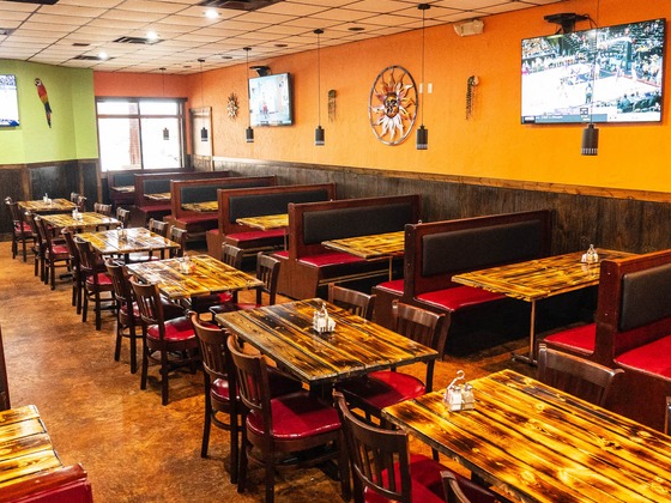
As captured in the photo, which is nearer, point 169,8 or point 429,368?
point 429,368

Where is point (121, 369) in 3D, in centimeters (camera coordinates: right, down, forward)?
(-180, 99, 531)

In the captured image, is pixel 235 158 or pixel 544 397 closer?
pixel 544 397

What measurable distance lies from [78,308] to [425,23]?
5271 mm

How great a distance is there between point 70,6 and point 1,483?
590 centimetres

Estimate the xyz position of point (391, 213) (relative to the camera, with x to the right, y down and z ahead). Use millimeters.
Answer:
(689, -467, 7805)

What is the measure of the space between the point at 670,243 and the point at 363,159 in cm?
466

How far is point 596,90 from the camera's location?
6.11 m

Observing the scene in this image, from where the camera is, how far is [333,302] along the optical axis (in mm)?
4524

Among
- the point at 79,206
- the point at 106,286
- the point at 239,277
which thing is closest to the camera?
the point at 239,277

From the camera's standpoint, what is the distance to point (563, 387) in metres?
3.02

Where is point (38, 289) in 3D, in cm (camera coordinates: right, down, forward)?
(-377, 48, 804)

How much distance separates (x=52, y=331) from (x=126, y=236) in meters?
1.21

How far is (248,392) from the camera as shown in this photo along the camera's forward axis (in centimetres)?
317

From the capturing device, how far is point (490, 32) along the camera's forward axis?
719 cm

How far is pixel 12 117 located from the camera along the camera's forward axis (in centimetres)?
1150

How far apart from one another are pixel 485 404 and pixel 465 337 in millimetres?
3354

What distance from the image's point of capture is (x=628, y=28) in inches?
227

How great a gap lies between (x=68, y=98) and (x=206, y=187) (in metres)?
4.32

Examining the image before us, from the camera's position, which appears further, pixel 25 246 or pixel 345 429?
pixel 25 246

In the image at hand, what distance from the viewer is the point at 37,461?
7.21 feet

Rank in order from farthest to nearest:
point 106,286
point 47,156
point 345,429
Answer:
point 47,156 → point 106,286 → point 345,429

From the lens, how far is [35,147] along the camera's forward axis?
11954mm
